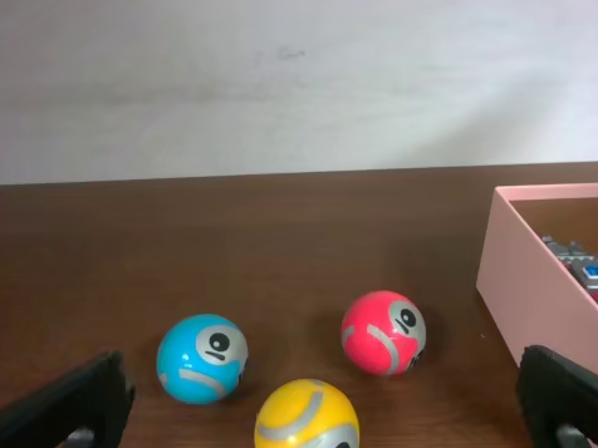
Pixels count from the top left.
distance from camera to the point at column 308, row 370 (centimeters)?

30.6 cm

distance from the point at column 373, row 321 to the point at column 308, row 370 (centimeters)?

7.3 cm

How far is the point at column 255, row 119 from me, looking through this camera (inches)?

23.2 in

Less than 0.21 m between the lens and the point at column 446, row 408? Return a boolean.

False

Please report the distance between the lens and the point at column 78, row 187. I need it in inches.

25.1 in

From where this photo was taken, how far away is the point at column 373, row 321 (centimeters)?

26.8 cm

